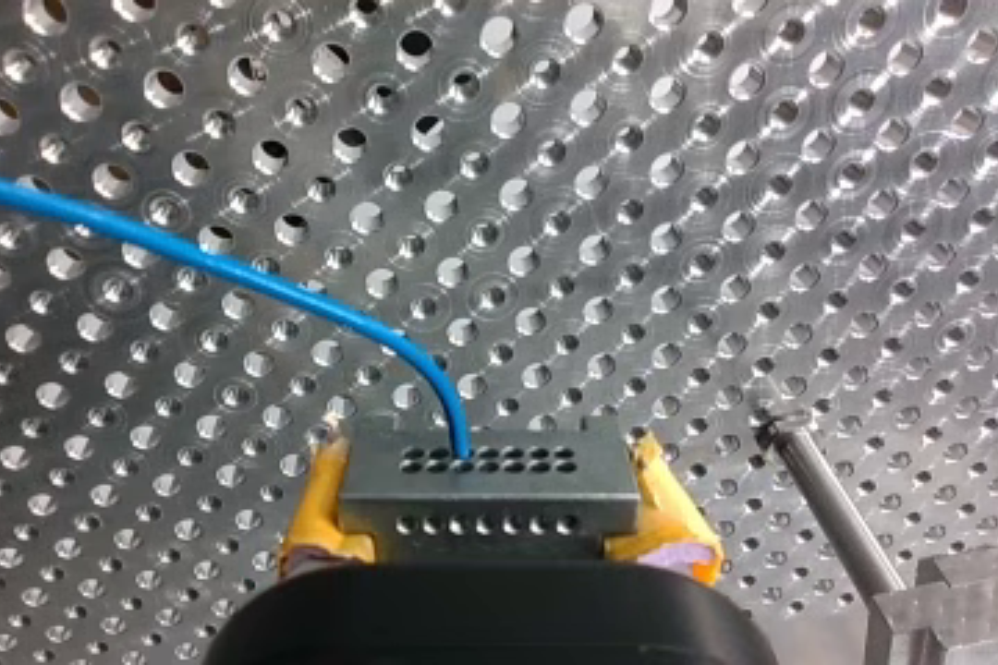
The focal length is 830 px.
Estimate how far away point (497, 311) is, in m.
0.240
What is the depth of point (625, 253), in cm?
23.3
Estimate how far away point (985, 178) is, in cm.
23.0
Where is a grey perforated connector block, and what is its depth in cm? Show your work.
Pixel: (525, 502)
Opposite edges: (342, 492), (635, 489)
Apparent size = sqrt((635 - 342)**2 + (492 - 489)**2) = 293 px
True size ~ 4.0 cm
Depth = focal length * true size / apparent size = 830 * 4.0 / 293 = 11.3 cm
